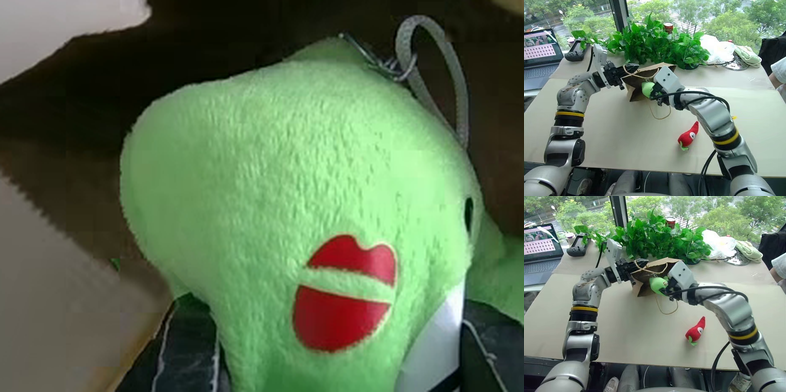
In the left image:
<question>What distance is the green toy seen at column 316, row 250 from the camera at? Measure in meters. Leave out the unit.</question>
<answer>0.076</answer>
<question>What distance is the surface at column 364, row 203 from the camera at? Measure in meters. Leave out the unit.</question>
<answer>0.077</answer>
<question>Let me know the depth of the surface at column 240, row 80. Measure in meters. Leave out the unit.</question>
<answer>0.092</answer>
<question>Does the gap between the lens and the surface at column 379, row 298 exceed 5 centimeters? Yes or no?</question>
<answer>yes</answer>
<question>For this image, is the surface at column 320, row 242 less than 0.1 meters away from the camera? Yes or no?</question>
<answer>yes</answer>
